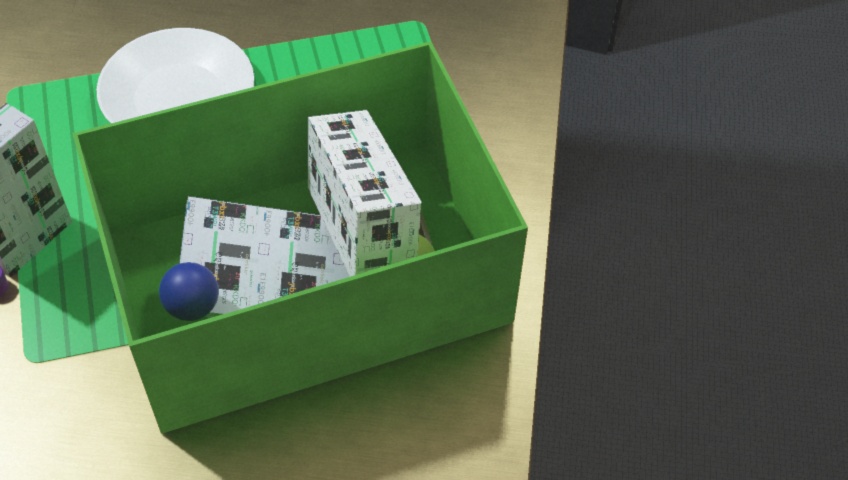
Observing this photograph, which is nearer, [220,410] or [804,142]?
[220,410]

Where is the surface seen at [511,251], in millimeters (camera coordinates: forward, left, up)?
(1148, -84, -11)

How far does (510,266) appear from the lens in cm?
117.0

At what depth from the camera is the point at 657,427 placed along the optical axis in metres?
2.044

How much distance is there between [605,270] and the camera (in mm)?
2232

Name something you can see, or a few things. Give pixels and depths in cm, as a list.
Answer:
- plate (170, 72): 145.9 cm

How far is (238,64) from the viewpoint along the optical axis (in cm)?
144.9

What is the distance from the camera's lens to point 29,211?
125.6 centimetres

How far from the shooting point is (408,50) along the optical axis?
125.8 cm

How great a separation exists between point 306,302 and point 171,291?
0.449ft

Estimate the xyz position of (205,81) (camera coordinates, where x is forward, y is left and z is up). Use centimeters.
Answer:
(145.1, 26.6, 19.3)

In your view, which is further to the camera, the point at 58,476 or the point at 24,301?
the point at 24,301

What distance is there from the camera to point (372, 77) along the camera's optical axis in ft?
4.170

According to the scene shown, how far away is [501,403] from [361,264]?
0.206 metres

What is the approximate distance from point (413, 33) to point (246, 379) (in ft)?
1.816

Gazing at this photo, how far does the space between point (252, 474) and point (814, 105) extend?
5.646 ft

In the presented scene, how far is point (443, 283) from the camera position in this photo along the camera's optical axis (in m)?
1.149

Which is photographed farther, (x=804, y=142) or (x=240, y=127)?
(x=804, y=142)
